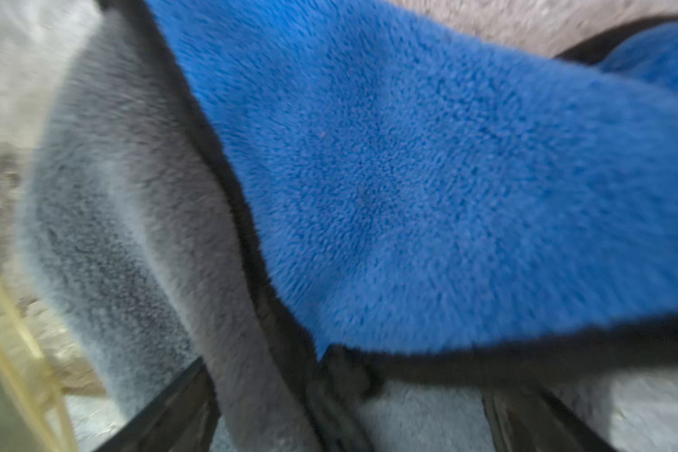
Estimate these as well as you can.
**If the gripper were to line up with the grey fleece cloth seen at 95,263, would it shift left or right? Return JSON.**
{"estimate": "left"}

